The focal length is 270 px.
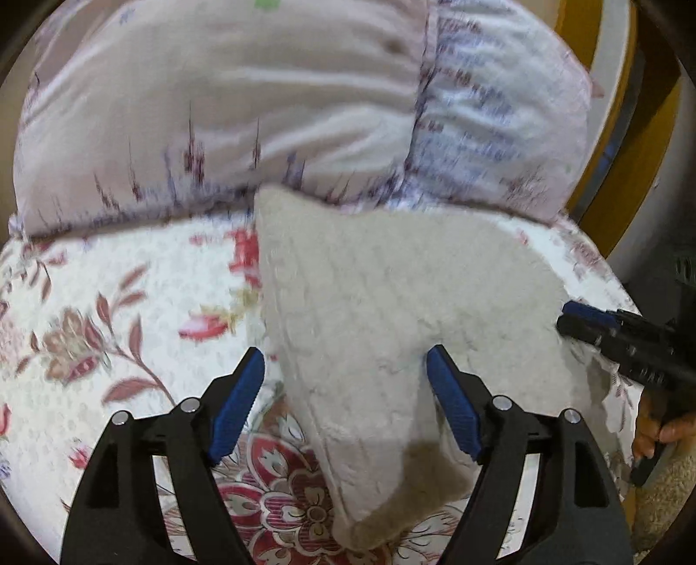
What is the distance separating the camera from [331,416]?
0.295 ft

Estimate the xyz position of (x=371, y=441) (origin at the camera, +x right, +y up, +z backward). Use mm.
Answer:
(9, -58, -85)

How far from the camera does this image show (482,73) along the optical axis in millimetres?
225

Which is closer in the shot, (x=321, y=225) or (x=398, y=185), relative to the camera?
(x=321, y=225)

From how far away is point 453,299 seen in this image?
0.140 metres

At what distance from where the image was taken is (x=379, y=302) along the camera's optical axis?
0.407 feet

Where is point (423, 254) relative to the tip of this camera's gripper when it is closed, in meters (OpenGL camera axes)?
(0.050, 0.053, -0.035)

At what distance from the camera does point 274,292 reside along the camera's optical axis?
12.9 cm

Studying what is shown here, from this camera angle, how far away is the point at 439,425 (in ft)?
0.312

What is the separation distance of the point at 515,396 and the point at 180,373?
0.192m

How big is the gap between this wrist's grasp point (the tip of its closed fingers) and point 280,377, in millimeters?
44

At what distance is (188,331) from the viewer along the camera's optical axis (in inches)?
5.92

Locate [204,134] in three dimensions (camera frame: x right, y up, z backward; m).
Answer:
(-0.114, 0.120, -0.168)

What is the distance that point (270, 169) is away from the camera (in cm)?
21.8

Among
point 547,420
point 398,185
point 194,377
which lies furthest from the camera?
point 398,185

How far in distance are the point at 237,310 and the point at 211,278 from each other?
3.8cm

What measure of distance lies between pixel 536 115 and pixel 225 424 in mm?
463

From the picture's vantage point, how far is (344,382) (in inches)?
3.78

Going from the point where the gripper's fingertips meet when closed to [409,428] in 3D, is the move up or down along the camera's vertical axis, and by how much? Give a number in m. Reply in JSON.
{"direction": "down", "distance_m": 0.022}

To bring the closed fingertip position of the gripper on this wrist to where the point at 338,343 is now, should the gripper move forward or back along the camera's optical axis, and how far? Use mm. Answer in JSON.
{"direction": "back", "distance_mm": 25}

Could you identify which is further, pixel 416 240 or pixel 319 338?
pixel 416 240

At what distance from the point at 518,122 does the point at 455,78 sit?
11.0cm

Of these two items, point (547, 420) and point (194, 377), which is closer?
point (547, 420)

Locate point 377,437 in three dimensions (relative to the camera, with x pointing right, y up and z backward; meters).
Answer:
(0.012, -0.057, -0.087)

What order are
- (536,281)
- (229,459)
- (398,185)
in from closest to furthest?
(229,459) → (536,281) → (398,185)

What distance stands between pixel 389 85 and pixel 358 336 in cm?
25.4

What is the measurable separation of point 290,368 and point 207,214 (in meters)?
0.197
